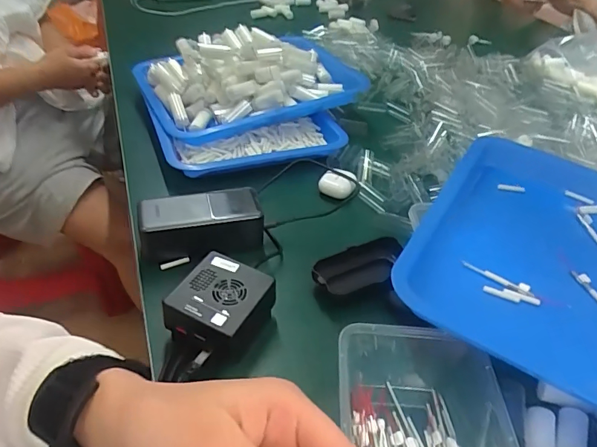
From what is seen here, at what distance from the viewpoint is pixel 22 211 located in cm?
86.8

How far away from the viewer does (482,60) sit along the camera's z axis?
92.1cm

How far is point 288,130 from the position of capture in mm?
680

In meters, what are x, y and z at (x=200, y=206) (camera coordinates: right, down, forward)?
(-0.102, -0.017, 0.466)

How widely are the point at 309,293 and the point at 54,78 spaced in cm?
71.0

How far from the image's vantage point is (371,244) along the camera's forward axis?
1.634 feet

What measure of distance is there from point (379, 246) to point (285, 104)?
10.86 inches

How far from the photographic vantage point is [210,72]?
0.683m

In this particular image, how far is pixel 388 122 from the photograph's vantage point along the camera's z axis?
0.754 meters

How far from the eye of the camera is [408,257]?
378mm

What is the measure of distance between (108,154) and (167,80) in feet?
1.572

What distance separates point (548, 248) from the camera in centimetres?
44.9

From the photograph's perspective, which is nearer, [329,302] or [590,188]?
[329,302]

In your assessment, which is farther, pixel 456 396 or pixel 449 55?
pixel 449 55

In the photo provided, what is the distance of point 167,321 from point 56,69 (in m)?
0.690

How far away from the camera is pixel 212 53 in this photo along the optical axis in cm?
67.2

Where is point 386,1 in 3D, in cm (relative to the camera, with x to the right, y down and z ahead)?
(27.7, -70.3, 141.6)

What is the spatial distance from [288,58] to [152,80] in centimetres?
21.0

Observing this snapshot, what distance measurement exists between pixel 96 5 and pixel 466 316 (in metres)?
1.410

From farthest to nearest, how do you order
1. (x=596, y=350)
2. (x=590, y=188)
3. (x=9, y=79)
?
(x=9, y=79) > (x=590, y=188) > (x=596, y=350)

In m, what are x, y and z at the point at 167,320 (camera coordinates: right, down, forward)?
(-0.115, 0.085, 0.395)

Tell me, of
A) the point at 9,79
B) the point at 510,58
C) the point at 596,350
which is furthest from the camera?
the point at 510,58

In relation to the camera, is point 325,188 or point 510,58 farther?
point 510,58
